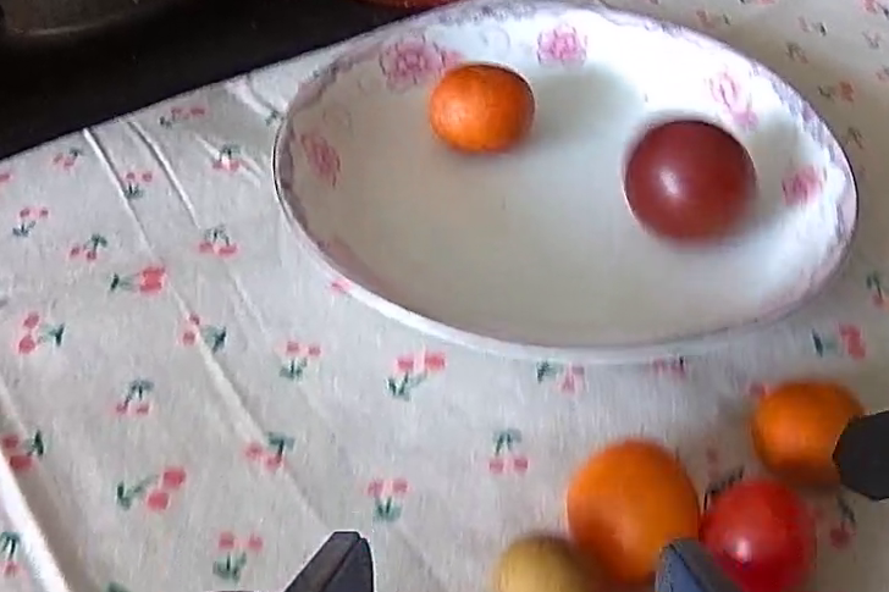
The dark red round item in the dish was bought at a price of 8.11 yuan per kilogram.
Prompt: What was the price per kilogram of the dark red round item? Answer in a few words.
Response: 8.11 yuan per kilogram

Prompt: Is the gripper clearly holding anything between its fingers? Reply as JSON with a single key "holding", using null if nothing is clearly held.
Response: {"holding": null}

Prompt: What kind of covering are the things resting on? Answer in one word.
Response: Tablecloth

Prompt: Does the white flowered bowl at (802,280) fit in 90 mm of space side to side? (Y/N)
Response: N

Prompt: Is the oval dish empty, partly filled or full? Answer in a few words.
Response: Partly filled

